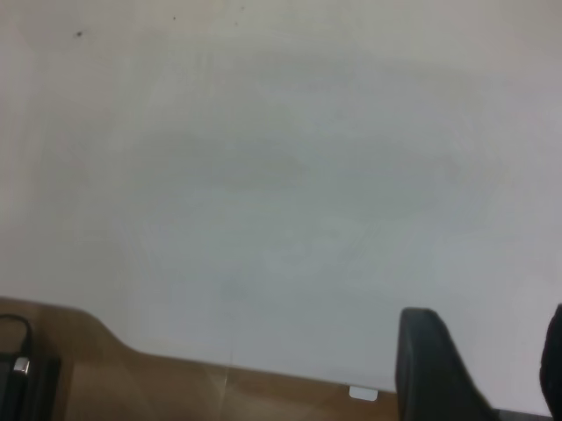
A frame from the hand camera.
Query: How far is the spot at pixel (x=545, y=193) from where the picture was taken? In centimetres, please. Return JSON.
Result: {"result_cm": 43.4}
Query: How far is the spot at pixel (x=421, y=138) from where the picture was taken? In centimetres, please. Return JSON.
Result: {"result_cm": 45.2}
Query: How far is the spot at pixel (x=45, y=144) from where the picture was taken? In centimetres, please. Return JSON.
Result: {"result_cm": 45.8}
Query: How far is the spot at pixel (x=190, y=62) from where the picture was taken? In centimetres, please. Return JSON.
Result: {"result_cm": 48.1}
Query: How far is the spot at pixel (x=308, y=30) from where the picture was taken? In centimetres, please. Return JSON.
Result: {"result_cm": 49.0}
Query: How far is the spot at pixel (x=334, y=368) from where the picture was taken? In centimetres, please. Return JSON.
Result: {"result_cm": 39.3}
